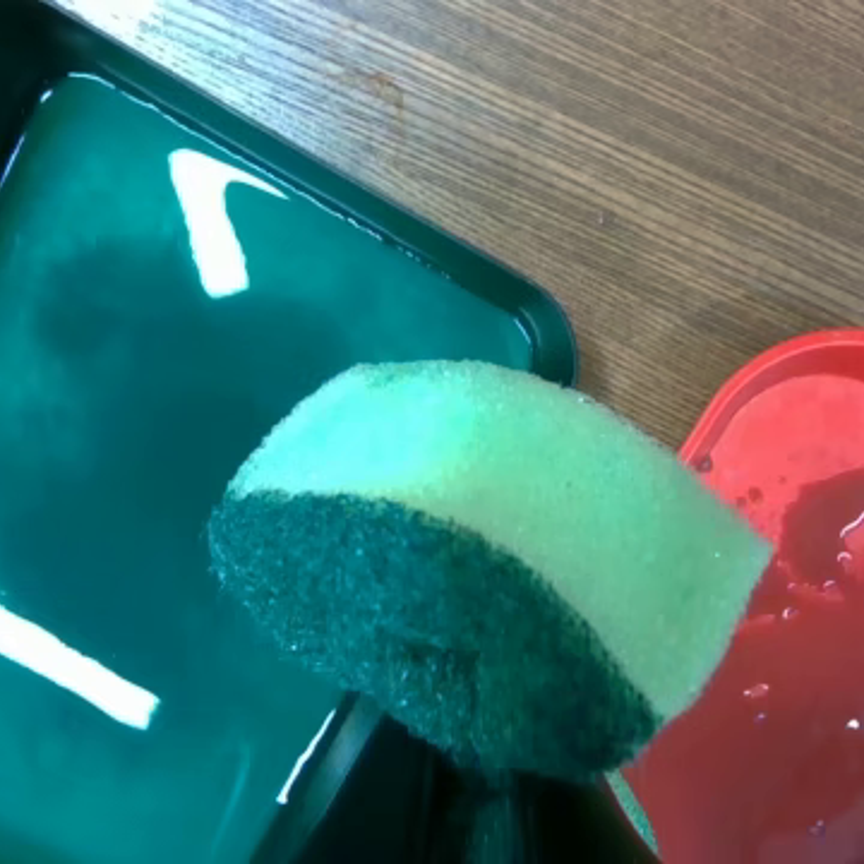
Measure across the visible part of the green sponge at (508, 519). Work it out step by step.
Actual size ≈ 3.5 cm
Opposite edges: (387, 709), (586, 398)
Size in the image = √((586 − 387)² + (709 − 398)²) = 369 px
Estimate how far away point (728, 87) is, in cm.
23.8
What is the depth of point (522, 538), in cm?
6.3
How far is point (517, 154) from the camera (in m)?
0.239
